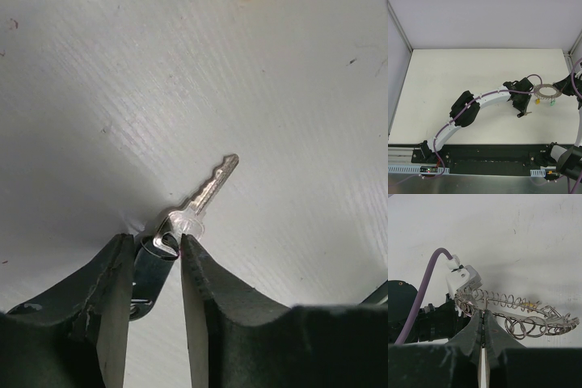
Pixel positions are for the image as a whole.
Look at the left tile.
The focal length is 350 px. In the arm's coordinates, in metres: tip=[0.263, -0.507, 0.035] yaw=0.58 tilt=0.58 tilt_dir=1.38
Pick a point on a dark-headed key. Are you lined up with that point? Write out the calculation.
Dark-headed key: at (212, 184)
Going straight down, the gripper lands at: (156, 240)
Offset right in the image ≈ 0.028 m
Offset up in the image ≈ 0.019 m
Image right, in the arm's axes = (cos(yaw), sin(yaw)) = (cos(0.58), sin(0.58)) = (0.836, 0.548)
Image up, in the arm's axes = (-sin(yaw), cos(yaw)) = (-0.548, 0.836)
Move = offset right × image right + offset up × image up = 0.028 × (0.836, 0.548) + 0.019 × (-0.548, 0.836) = (0.013, 0.031) m
Goal = tip + move = (0.263, -0.507) + (0.013, 0.031) = (0.276, -0.476) m
Length of the move = √(0.013² + 0.031²) = 0.034 m
Lined up (within 0.02 m)? 0.034 ≥ 0.02, so no
